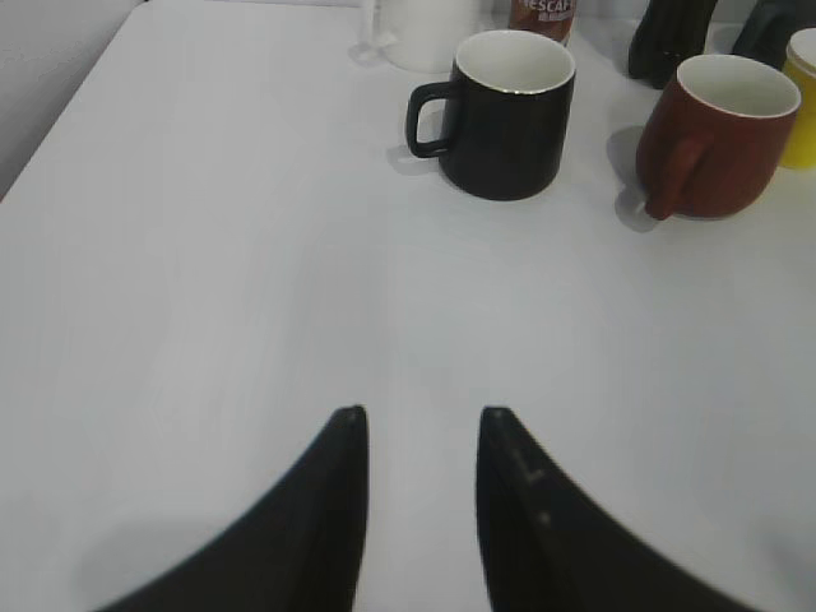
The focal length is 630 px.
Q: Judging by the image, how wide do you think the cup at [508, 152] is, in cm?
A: I'd estimate 10.5 centimeters.
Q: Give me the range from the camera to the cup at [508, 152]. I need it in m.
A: Around 0.410 meters.
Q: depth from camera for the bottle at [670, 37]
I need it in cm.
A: The bottle at [670, 37] sits about 52.7 centimeters away.
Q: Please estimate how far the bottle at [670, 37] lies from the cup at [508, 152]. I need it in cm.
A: The distance is about 22.7 centimeters.
